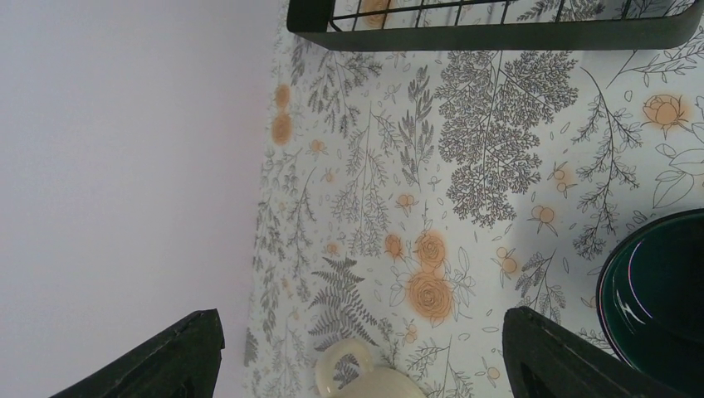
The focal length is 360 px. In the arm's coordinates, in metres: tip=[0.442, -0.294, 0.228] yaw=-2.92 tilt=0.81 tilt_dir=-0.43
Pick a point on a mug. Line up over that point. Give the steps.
Mug: pixel (379, 383)
Going straight down, the gripper lands at: (551, 248)
Offset right in the image ~ -0.135 m
Offset up in the image ~ -0.127 m
Image right, in the arm's axes = (cos(yaw), sin(yaw)) = (cos(-2.92), sin(-2.92)) = (-0.976, -0.220)
Image up, in the arm's axes = (-sin(yaw), cos(yaw)) = (0.220, -0.976)
Move = offset right * image right + offset up * image up = -0.135 * (-0.976, -0.220) + (-0.127) * (0.220, -0.976) = (0.104, 0.154) m
New position = tip + move = (0.442, -0.294) + (0.104, 0.154) = (0.546, -0.140) m
Distance to move = sqrt(0.104**2 + 0.154**2) = 0.186 m
Lined up before the move (within 0.02 m)? 0.186 >= 0.02, so no
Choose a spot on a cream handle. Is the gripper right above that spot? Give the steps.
Cream handle: pixel (348, 346)
Going straight down, the gripper lands at: (551, 248)
Offset right in the image ~ -0.165 m
Offset up in the image ~ -0.098 m
Image right, in the arm's axes = (cos(yaw), sin(yaw)) = (cos(-2.92), sin(-2.92)) = (-0.976, -0.220)
Image up, in the arm's axes = (-sin(yaw), cos(yaw)) = (0.220, -0.976)
Move = offset right * image right + offset up * image up = -0.165 * (-0.976, -0.220) + (-0.098) * (0.220, -0.976) = (0.139, 0.132) m
New position = tip + move = (0.442, -0.294) + (0.139, 0.132) = (0.581, -0.162) m
Distance to move = sqrt(0.139**2 + 0.132**2) = 0.192 m
Lined up (within 0.02 m)? 0.192 >= 0.02, so no
